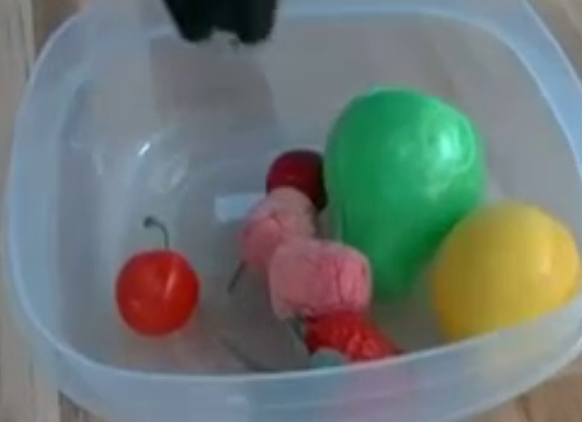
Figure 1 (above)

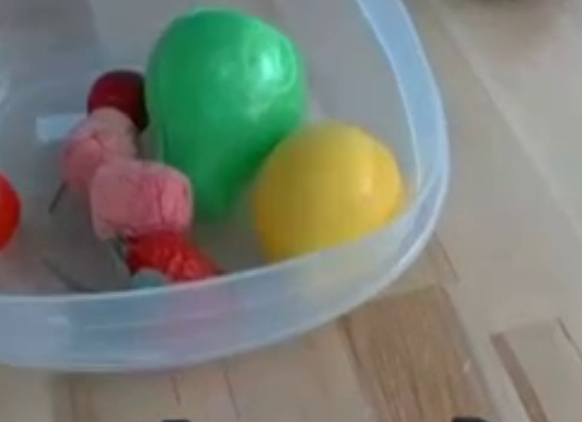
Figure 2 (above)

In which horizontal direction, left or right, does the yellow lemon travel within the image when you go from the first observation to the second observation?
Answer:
left
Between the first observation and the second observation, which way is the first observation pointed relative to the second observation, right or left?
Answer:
left
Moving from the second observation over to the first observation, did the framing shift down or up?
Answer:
up
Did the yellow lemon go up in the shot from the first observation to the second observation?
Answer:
yes
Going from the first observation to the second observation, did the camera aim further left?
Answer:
no
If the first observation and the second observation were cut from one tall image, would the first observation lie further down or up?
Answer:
up
